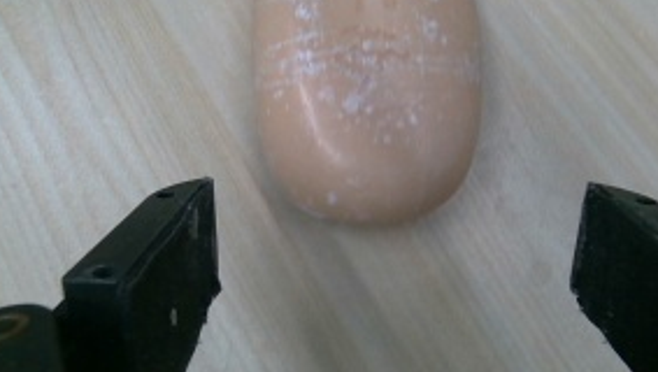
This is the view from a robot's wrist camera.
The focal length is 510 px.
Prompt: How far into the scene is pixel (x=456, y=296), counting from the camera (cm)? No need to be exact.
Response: 14 cm

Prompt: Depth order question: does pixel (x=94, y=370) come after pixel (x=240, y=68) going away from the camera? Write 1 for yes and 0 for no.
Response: 0

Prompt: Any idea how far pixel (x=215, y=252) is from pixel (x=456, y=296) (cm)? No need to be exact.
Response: 7 cm

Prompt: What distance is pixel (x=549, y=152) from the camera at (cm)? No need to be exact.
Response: 14 cm

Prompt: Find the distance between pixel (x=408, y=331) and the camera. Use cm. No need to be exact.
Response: 14 cm

